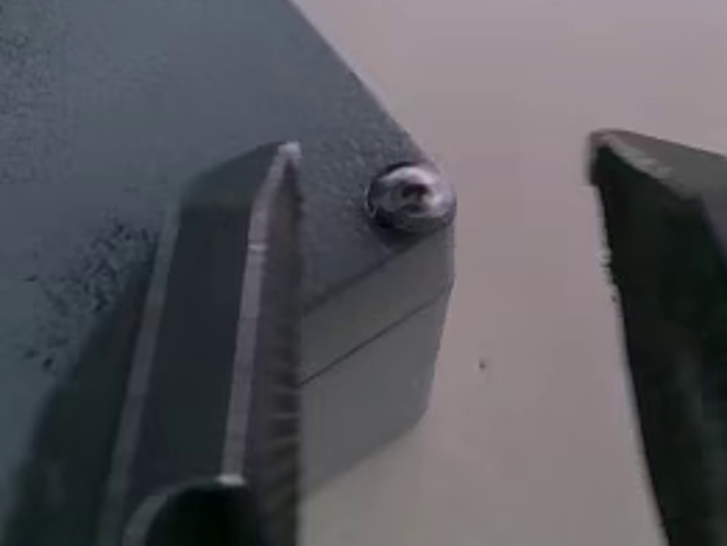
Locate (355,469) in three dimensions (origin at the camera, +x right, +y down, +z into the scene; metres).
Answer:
(-0.001, 0.025, 0.144)

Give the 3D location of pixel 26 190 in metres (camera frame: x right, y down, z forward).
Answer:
(-0.034, -0.008, 0.110)

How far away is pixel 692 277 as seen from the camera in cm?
7.7

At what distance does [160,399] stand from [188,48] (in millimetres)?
60

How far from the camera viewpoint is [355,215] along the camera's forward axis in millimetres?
107

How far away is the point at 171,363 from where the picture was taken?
0.070 metres

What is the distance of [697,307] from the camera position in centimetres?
7.5

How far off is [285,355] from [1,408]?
3.3cm

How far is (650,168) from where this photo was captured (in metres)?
0.087

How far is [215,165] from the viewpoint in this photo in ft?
0.362

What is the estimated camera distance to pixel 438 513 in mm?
141

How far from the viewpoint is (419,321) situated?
12.0cm

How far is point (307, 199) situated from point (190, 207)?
0.020 metres

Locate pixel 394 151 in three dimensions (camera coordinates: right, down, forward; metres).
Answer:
(0.003, -0.012, 0.111)

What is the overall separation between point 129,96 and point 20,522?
0.061 meters

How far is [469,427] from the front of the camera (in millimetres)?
144

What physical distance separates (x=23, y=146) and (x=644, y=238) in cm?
6.3
